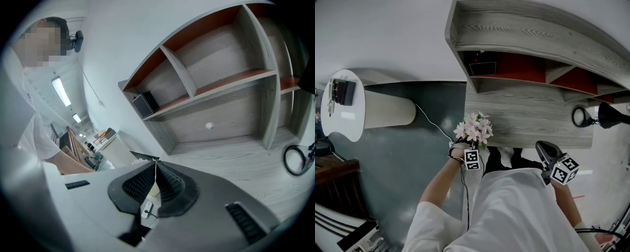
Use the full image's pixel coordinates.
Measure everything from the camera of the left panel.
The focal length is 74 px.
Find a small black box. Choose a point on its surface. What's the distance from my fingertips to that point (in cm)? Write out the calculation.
Where the fingertips would meet: at (153, 160), depth ≈ 10.7 cm
Small black box: at (146, 103), depth ≈ 36.2 cm
Ahead = object depth - fingertip depth = 36.2 - 10.7 = 25.5 cm
Right of the fingertips ≈ -5.2 cm
Down from the fingertips ≈ -16.2 cm
Total distance = √(ahead² + right² + down²) = √(25.5² + (-5.2)² + (-16.2)²) = 30.7 cm
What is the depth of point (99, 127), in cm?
270.4
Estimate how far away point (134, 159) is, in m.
1.049
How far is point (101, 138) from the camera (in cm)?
178.9
